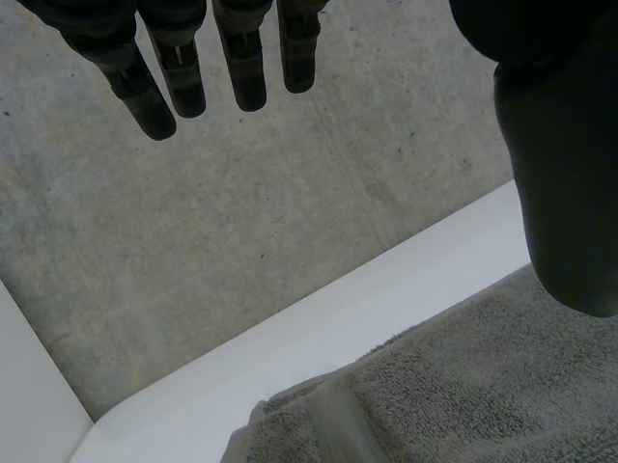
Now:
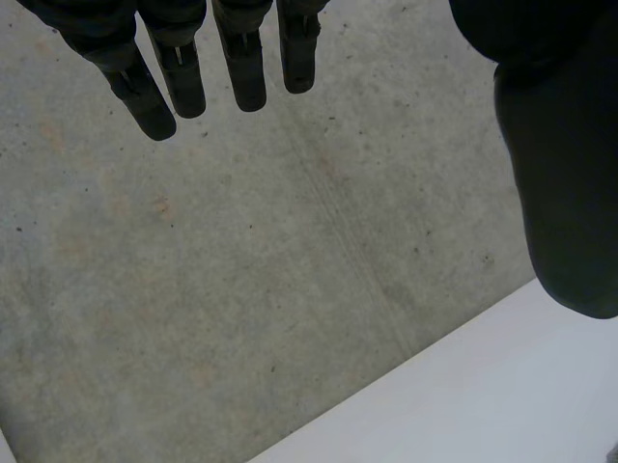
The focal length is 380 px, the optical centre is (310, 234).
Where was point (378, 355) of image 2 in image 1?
[358, 246]
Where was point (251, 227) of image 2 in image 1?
[241, 121]
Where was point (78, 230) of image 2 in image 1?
[68, 116]
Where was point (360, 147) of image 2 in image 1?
[350, 44]
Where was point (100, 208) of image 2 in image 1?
[89, 95]
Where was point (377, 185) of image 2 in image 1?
[365, 85]
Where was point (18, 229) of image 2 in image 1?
[6, 113]
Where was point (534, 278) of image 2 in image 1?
[507, 182]
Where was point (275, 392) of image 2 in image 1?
[264, 276]
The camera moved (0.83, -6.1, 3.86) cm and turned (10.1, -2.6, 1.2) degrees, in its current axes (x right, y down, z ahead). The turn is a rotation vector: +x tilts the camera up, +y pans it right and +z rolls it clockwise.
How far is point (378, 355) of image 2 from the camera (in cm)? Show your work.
Same point in image 1: (358, 246)
Lens distortion: small
Corrected for the turn = (358, 246) rotated by (-10.1, 2.6, -1.2) degrees = (378, 313)
Shift in y = 313 − 355 = -42 px
Pixels from centre = 313 − 234 = 79 px
Depth = (focal length × move down − pixels from centre × move ahead) / shift = (380 × (-6.1) − 79 × 3.86) / (-42) = (-2318 − 304.94) / (-42) = -2622.94 / (-42) = 62.5 cm
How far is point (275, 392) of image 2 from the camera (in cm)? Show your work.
Same point in image 1: (264, 276)
Lens distortion: small
Corrected for the turn = (264, 276) rotated by (-10.1, 2.6, -1.2) degrees = (282, 346)
Shift in y = 346 − 392 = -46 px
Pixels from centre = 346 − 234 = 112 px
Depth = (focal length × move down − pixels from centre × move ahead) / shift = (380 × (-6.1) − 112 × 3.86) / (-46) = (-2318 − 432.32) / (-46) = -2750.32 / (-46) = 59.8 cm
